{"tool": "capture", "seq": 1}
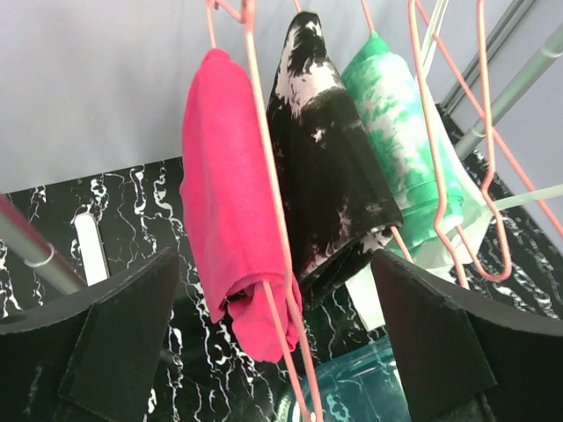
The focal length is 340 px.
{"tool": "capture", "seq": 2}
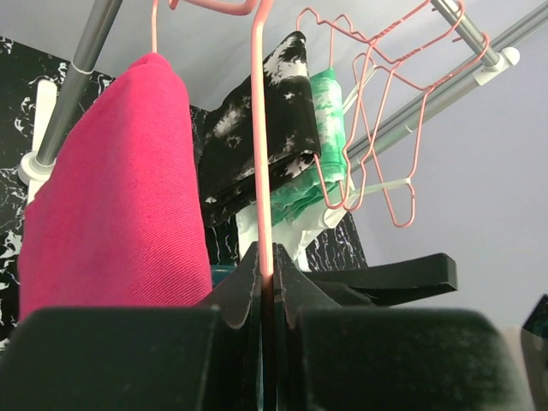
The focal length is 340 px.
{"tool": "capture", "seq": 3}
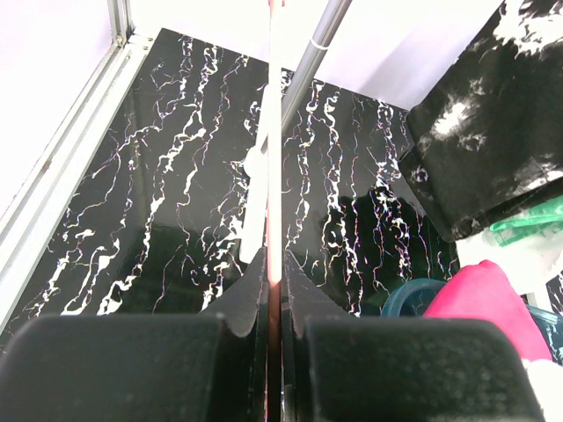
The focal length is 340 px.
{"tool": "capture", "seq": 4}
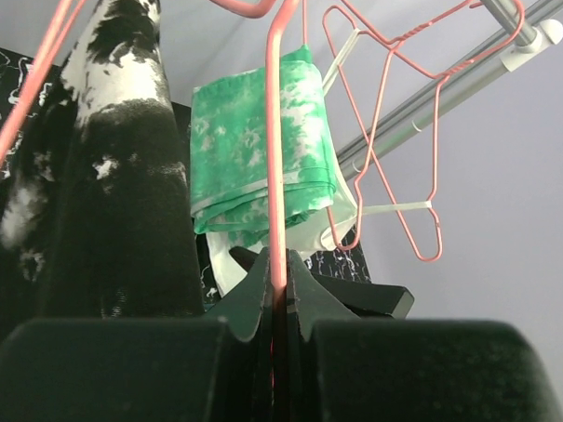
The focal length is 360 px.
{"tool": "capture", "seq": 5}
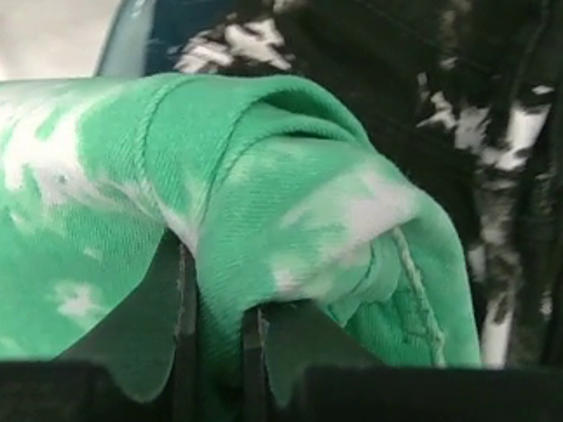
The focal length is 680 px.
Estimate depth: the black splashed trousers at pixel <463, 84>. Around 0.297 meters.
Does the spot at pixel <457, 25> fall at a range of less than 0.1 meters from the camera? No.
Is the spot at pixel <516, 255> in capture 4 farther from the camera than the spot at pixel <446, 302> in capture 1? Yes.
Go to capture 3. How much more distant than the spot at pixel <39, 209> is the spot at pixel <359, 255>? Around 0.111 meters.
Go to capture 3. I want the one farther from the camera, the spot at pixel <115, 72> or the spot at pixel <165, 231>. The spot at pixel <115, 72>.
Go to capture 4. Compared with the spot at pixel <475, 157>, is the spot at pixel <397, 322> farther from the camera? No.
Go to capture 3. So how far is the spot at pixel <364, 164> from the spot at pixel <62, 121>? Around 0.540 meters.
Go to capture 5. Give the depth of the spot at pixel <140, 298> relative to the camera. Around 0.101 meters.
